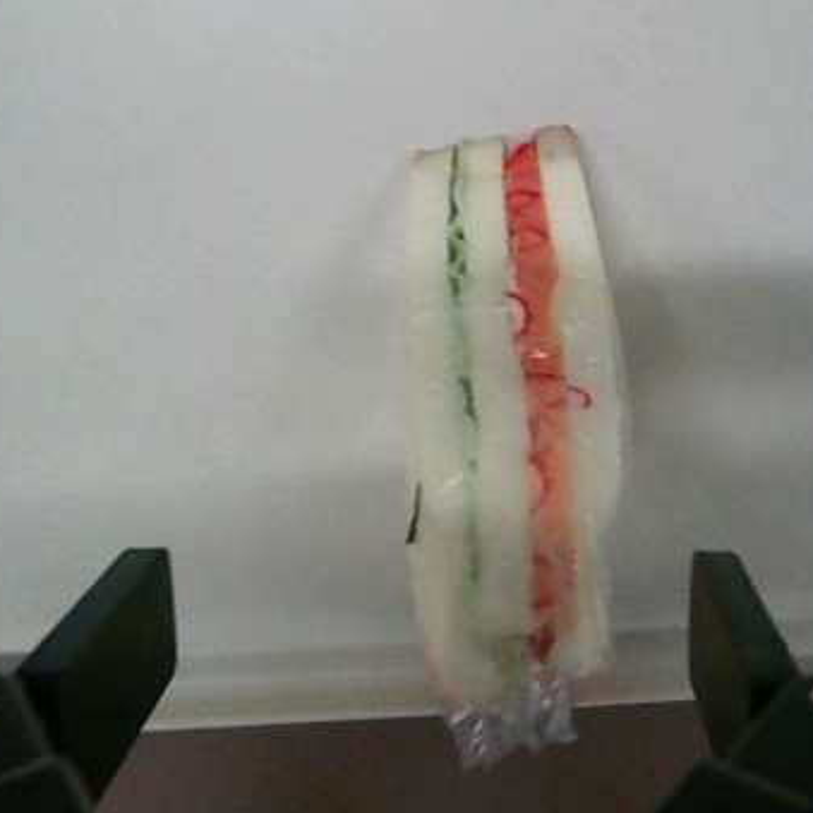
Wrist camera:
The gripper needs to line up with the sandwich; what side-to-side move does that take in m? Answer in JSON. Use signs: + is right.

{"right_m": 0.013}

Shift needed to aim at the tray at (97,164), excluding any forward motion in m? Answer in JSON. Use signs: + is right and down.

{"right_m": -0.107, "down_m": -0.065}

